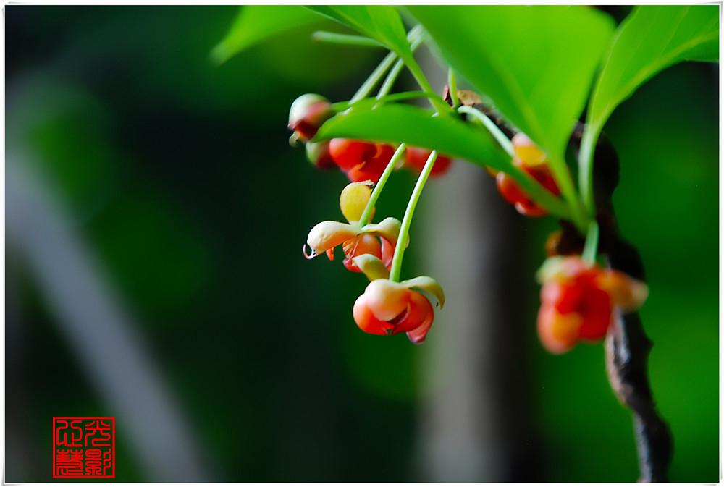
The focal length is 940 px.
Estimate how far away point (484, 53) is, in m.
0.123
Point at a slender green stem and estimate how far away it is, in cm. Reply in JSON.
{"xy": [408, 218], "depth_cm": 13.9}
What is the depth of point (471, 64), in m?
0.124
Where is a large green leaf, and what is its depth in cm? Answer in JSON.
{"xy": [431, 138], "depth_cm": 12.7}
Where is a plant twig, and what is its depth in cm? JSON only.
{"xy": [628, 331], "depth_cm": 13.0}
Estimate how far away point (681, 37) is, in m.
0.146
